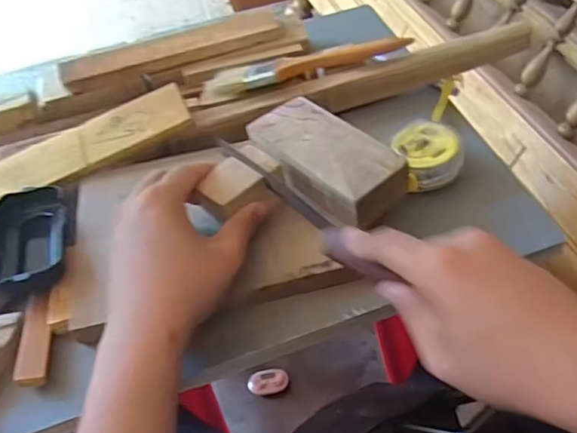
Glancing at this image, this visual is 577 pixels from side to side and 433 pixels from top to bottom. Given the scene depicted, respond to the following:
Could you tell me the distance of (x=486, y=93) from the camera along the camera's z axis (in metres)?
0.821

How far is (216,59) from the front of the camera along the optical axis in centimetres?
56.0

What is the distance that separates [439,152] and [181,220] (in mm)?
208

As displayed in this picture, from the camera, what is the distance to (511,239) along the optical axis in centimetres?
40.6

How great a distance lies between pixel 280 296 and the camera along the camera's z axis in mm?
393

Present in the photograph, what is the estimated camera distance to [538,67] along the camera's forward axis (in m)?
0.775

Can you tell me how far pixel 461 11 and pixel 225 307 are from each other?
755 mm

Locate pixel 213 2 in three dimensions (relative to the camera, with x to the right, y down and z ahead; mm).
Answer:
(-286, -831, 2233)

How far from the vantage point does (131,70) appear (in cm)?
54.7

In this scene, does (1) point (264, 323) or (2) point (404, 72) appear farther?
(2) point (404, 72)

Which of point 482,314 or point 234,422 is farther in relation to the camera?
point 234,422

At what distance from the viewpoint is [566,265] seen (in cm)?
68.3

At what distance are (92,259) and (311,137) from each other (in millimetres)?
191

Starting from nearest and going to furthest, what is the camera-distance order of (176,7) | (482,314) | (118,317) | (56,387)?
(482,314) → (118,317) → (56,387) → (176,7)

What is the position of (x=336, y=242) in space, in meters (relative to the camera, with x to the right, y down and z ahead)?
(0.031, 0.017, 0.345)

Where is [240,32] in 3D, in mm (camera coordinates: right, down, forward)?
(-45, -183, 565)

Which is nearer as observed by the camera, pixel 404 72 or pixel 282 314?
pixel 282 314

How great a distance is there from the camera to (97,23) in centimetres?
219.2

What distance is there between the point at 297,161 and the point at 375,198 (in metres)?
0.067

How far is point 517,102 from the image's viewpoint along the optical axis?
2.568 ft

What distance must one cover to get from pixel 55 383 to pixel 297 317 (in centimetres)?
17.2

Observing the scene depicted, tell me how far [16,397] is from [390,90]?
39.9cm

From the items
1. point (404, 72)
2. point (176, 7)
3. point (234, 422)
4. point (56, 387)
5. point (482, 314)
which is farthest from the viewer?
point (176, 7)
